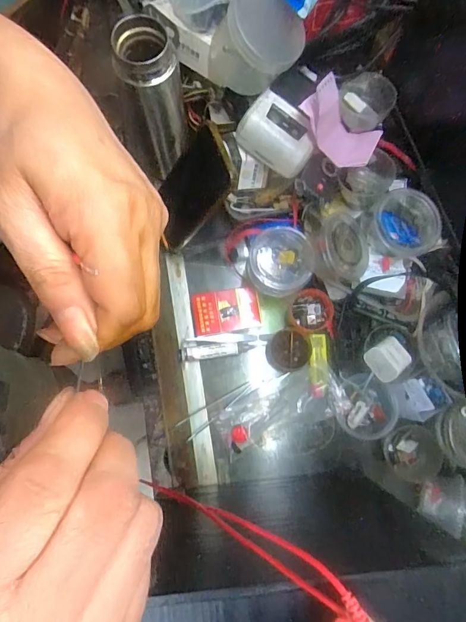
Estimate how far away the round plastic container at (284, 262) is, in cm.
49.3
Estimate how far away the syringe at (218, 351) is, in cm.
52.3
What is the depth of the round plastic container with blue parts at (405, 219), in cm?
47.9
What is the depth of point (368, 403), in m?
0.485
